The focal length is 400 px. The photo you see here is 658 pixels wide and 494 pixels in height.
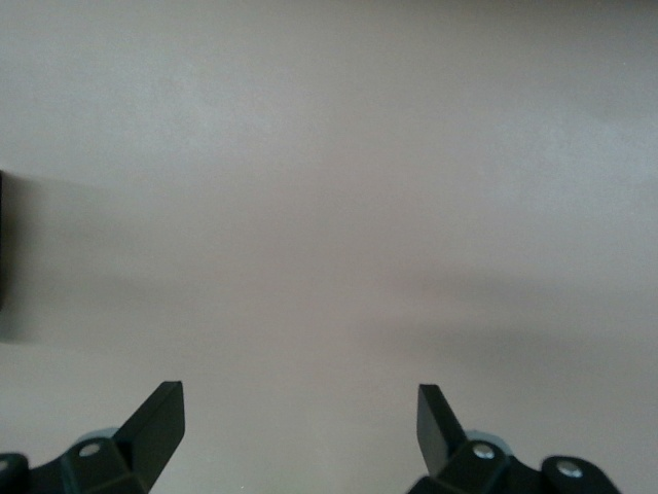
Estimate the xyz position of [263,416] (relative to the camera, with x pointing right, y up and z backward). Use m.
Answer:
(-0.104, -0.257, -0.608)

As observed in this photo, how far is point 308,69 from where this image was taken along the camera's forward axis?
1.699 ft

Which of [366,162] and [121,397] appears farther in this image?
[121,397]

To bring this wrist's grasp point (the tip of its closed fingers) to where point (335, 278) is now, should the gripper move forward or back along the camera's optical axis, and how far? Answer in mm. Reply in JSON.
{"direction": "forward", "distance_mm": 402}

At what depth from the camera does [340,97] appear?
0.523 meters

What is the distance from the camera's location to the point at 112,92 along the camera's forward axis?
53.2 centimetres

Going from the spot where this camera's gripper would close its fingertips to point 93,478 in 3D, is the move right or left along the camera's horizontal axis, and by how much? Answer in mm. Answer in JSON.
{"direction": "left", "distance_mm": 47}

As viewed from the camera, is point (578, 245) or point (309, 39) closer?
point (309, 39)

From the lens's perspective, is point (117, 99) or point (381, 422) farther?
point (381, 422)

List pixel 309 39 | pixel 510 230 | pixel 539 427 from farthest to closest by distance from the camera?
pixel 539 427 → pixel 510 230 → pixel 309 39

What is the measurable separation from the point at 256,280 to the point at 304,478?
12.90 inches

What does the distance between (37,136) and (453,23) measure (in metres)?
0.580

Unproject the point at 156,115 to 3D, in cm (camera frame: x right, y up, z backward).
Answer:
(-23.7, 18.0, -53.5)

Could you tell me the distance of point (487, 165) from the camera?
1.742 ft

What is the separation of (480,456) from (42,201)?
655 millimetres

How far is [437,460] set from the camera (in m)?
0.124

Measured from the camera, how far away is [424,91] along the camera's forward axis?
0.517 m

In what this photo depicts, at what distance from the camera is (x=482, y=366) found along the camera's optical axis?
58.1cm

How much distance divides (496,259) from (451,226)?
0.079 meters

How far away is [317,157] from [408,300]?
0.236 metres

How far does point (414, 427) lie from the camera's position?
0.601 metres

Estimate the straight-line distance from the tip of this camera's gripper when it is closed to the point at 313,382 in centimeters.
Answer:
45.4

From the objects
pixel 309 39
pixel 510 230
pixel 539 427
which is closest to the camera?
pixel 309 39

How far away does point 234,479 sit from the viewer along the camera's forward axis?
0.629 meters

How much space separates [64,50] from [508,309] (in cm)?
70.2

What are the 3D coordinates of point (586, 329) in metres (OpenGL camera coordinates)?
(0.366, -0.117, -0.566)

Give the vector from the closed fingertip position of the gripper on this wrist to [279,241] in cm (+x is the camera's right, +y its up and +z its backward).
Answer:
(-6.3, 7.0, -39.5)
